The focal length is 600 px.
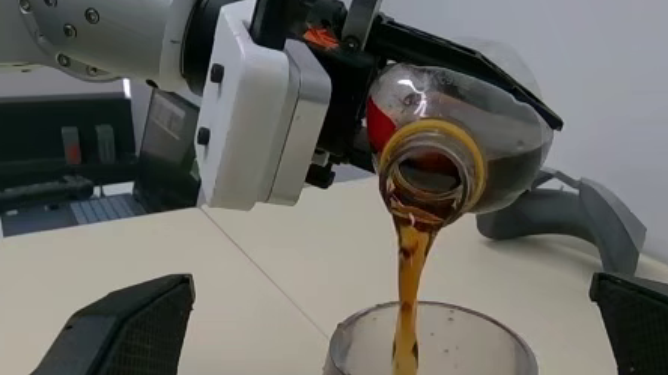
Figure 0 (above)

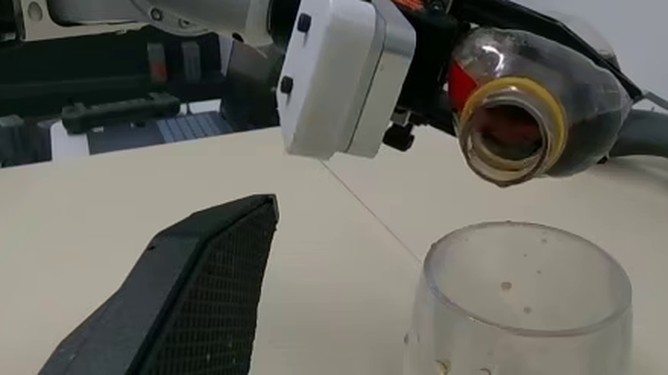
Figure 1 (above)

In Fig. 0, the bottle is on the right.
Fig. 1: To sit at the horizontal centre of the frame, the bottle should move left.
